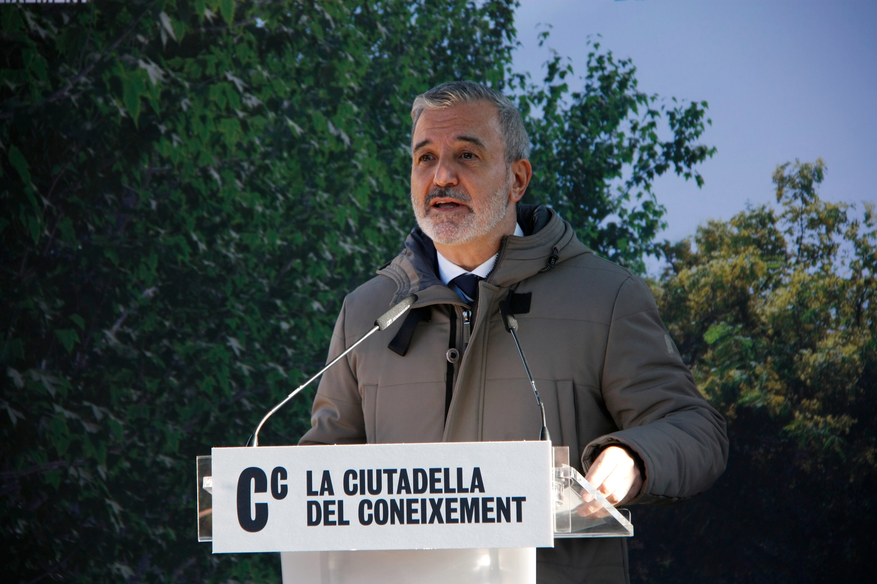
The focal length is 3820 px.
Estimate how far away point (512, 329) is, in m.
5.179
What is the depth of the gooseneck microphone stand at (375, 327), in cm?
515.2
